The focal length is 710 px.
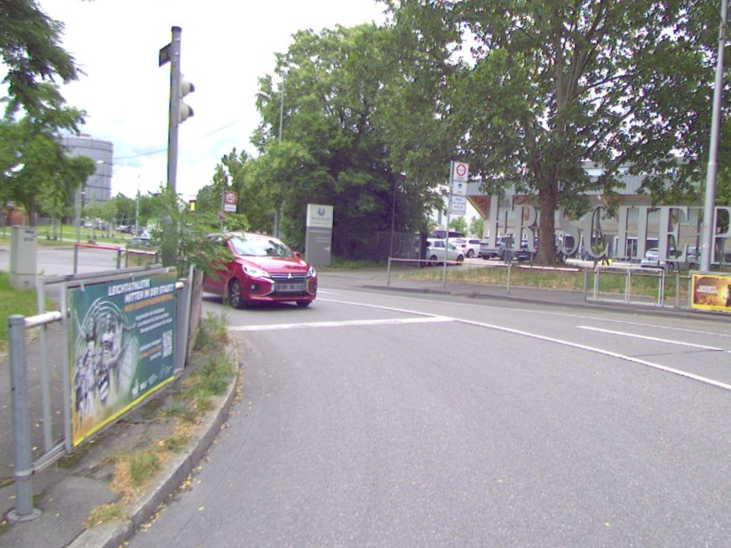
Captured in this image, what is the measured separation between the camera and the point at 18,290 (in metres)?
12.4

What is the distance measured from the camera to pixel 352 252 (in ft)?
139

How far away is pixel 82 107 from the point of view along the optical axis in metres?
60.4

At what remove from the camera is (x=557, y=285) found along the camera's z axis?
23.3 metres

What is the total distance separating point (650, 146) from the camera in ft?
92.3

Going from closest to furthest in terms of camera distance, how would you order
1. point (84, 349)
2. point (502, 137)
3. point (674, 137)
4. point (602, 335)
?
1. point (84, 349)
2. point (602, 335)
3. point (502, 137)
4. point (674, 137)

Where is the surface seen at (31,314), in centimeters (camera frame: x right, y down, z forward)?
(-166, 19, 355)

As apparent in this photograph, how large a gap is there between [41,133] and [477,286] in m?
45.9

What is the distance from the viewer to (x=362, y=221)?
38480 mm

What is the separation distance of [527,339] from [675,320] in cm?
585

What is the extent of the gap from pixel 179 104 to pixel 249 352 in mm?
2933

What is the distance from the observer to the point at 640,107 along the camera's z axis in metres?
25.9

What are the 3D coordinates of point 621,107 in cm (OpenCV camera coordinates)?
(918, -572, 2495)

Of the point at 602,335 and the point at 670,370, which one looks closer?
the point at 670,370

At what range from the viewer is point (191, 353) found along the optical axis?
7.59 metres

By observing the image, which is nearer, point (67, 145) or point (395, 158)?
point (395, 158)

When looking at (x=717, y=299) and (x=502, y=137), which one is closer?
(x=717, y=299)

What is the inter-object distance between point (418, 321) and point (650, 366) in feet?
14.7

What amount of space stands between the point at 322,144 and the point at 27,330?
3296 centimetres

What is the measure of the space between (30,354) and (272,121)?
36.2 m

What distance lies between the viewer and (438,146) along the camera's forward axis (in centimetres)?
2670

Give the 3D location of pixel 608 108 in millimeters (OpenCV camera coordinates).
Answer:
(8692, -5701, 24989)

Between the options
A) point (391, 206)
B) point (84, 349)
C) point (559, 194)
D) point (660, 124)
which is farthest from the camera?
point (391, 206)
